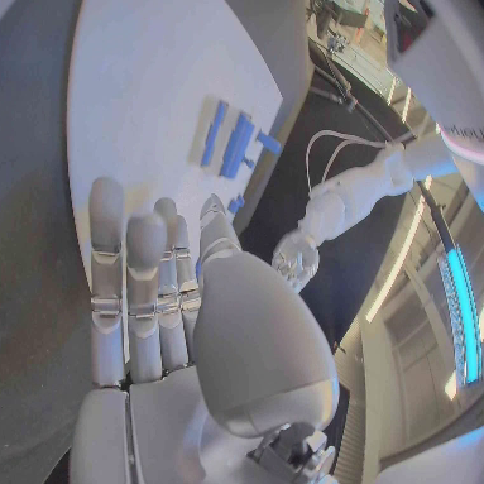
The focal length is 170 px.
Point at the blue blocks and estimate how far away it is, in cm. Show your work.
Location: (236, 147)
Edge pixels: (226, 177), (247, 117)
Size in pixels = sqrt((247 - 226)^2 + (177 - 117)^2) = 64 px
Real size ≈ 6.1 cm
Depth = focal length * real size / size in pixels = 170 * 6.1 / 64 = 16.2 cm
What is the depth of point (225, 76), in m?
0.125
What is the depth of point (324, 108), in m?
0.550
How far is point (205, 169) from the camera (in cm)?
19.2
